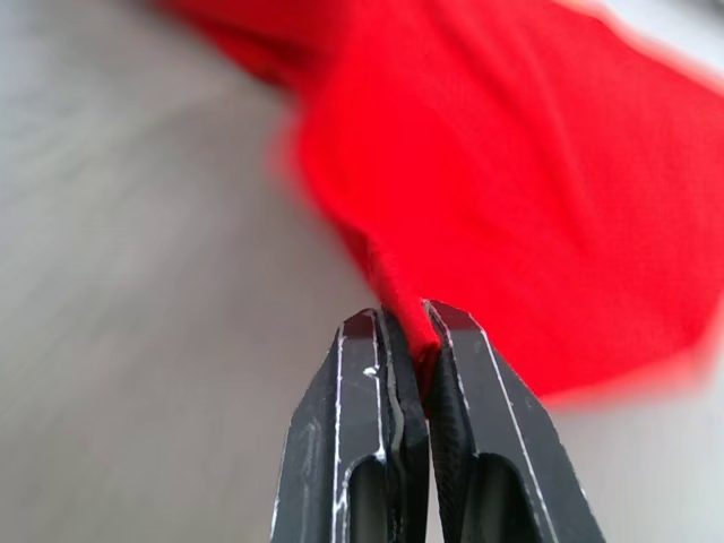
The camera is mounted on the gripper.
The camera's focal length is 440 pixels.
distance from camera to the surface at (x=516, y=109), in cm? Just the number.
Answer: 20
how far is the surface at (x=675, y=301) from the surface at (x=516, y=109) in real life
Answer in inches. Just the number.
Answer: 4
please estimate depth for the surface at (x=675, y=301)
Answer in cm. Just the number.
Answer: 16
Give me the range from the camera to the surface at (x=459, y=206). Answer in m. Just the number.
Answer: 0.17
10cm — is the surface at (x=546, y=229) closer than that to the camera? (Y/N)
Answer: N
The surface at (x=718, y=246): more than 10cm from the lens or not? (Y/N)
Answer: Y
